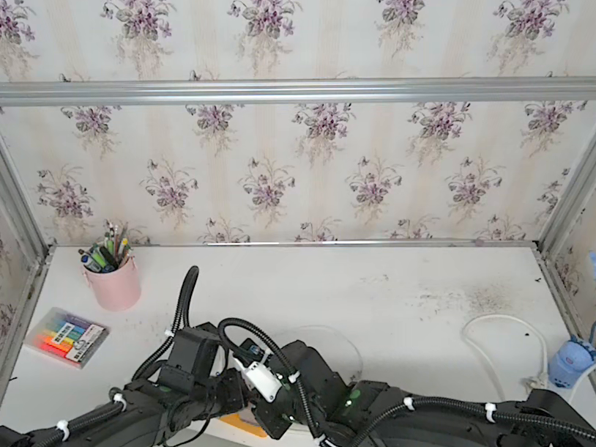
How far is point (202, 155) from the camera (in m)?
1.090
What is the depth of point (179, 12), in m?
0.888
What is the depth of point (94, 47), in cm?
91.9
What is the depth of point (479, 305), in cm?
111.7
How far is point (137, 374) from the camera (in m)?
0.720
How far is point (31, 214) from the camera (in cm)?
116.4
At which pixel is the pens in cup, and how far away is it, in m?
(105, 258), 1.025 m
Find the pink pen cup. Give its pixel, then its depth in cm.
(120, 290), 106.2 cm
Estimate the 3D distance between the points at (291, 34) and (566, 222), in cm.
72.6
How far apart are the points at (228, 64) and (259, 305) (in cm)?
46.3
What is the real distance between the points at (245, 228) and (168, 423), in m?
0.653
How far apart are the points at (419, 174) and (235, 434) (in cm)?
65.5
